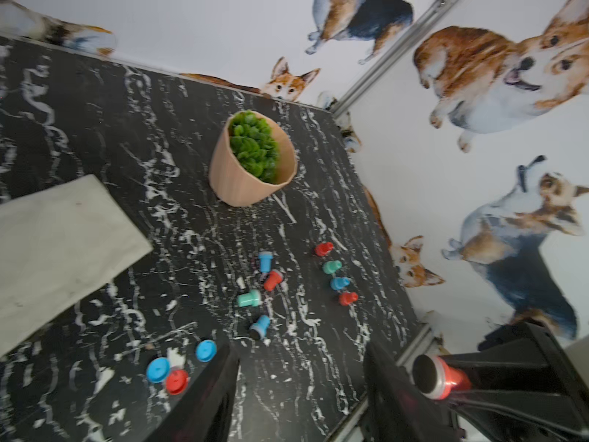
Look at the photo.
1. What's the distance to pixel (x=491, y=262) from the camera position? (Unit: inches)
24.2 inches.
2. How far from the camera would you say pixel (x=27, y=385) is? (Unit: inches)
10.5 inches.
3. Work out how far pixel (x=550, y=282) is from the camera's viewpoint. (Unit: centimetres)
53.6 centimetres.
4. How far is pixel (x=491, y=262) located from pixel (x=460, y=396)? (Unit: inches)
23.3 inches.
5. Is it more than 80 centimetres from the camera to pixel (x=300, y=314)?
Nope.
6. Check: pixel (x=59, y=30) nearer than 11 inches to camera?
Nope.
